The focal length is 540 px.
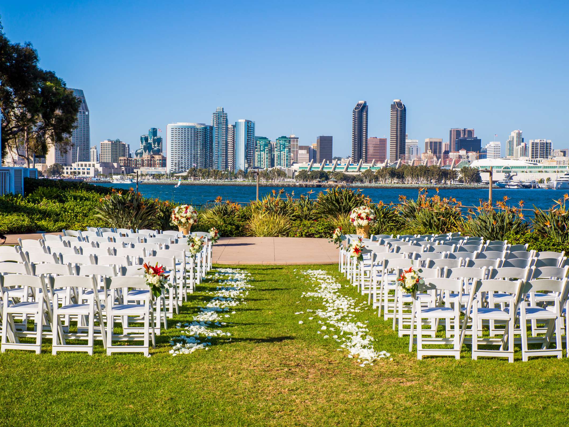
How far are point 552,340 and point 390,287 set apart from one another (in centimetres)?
220

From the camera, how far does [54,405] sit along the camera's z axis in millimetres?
4526

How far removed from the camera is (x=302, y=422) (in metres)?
4.33

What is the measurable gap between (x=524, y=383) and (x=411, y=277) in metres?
1.61

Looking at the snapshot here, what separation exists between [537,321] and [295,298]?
12.3ft

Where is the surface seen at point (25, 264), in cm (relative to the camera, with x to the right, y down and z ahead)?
(-314, 61, 648)

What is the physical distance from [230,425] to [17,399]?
1922 mm

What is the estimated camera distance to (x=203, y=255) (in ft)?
36.1

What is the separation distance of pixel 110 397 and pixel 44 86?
3475 centimetres

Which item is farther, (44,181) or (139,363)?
(44,181)

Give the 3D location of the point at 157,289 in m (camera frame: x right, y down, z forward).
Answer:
(-1.44, 0.87, 6.09)

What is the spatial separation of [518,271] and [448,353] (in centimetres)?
141

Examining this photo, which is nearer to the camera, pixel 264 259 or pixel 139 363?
pixel 139 363

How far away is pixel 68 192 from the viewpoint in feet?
84.1

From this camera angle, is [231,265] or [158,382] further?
[231,265]

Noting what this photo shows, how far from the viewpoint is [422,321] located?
7850mm

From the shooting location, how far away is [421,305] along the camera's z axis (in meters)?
7.91

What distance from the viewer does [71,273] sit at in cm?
650

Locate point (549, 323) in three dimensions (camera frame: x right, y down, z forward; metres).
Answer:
(3.03, 1.26, 6.18)

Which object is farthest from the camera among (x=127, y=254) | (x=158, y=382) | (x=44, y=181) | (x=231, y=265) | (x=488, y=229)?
(x=44, y=181)

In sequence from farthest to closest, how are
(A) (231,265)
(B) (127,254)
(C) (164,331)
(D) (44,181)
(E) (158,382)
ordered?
(D) (44,181)
(A) (231,265)
(B) (127,254)
(C) (164,331)
(E) (158,382)

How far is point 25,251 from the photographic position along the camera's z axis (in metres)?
7.98

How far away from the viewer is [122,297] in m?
7.20
